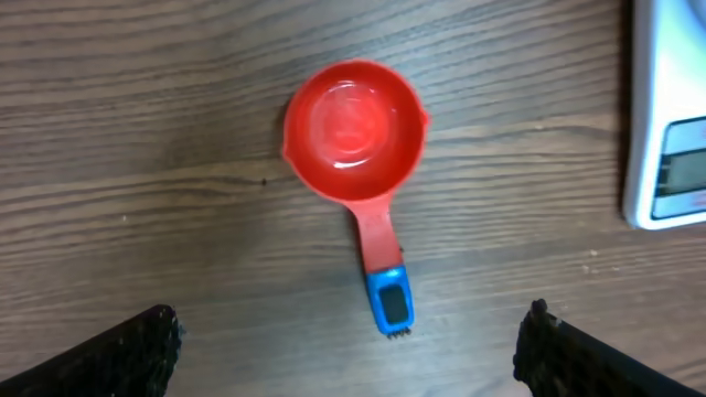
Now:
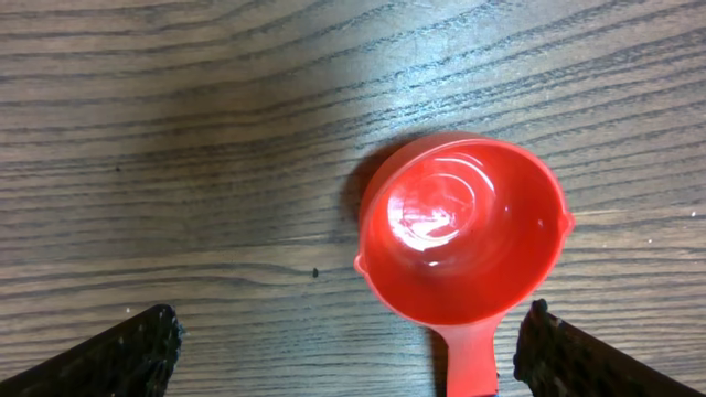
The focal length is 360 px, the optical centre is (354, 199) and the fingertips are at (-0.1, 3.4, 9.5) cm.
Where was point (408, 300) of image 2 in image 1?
[326, 184]
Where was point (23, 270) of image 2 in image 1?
[42, 189]
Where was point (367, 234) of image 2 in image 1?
[292, 135]
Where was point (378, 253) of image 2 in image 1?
[303, 153]
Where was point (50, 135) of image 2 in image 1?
[62, 83]
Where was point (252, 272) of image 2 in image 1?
[216, 184]
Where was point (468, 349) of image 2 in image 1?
[372, 221]
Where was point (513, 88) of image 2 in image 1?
[396, 38]
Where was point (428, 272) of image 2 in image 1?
[344, 170]
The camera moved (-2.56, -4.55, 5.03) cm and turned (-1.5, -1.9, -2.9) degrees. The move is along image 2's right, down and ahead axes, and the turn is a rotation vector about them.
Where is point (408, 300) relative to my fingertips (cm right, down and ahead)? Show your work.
Same point in image 1: (326, 184)
Lens distortion: small
With the camera's turn undone = (326, 184) rotated by (1.5, 1.9, 2.9) degrees = (339, 173)
Disparity in y = 173 - 300 = -127 px
Pixels from centre = 173 - 199 = -26 px
Depth = (focal length * move down - pixels from centre * move ahead) / disparity = (360 * (-4.55) - (-26) * 5.03) / (-127) = (-1638 - (-130.78)) / (-127) = -1507.22 / (-127) = 11.9 cm
Right of the camera = (x - centre x) * depth / focal length = (408 - 354) * 11.9 / 360 = 1.8 cm
Down from the camera = (y - centre y) * depth / focal length = (300 - 199) * 11.9 / 360 = 3.3 cm
Offset = (right, down, depth) - fingertips = (1.8, 3.3, 11.9) - (-0.1, 3.4, 9.5) = (1.9, -0.1, 2.4) cm
Would closing now pinch that exact spot? no
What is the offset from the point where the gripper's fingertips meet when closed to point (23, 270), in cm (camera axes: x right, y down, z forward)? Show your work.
Same point in image 1: (42, 189)
Lens distortion: small
With the camera's turn undone = (42, 189) rotated by (1.5, 1.9, 2.9) degrees = (63, 165)
Disparity in y = 165 - 270 = -105 px
Pixels from centre = 165 - 199 = -34 px
Depth = (focal length * move down - pixels from centre * move ahead) / disparity = (360 * (-4.55) - (-34) * 5.03) / (-105) = (-1638 - (-171.02)) / (-105) = -1466.98 / (-105) = 14.0 cm
Right of the camera = (x - centre x) * depth / focal length = (23 - 354) * 14.0 / 360 = -12.9 cm
Down from the camera = (y - centre y) * depth / focal length = (270 - 199) * 14.0 / 360 = 2.8 cm
Offset = (right, down, depth) - fingertips = (-12.9, 2.8, 14.0) - (-0.1, 3.4, 9.5) = (-12.8, -0.6, 4.5) cm
Would closing now pinch that exact spot? no
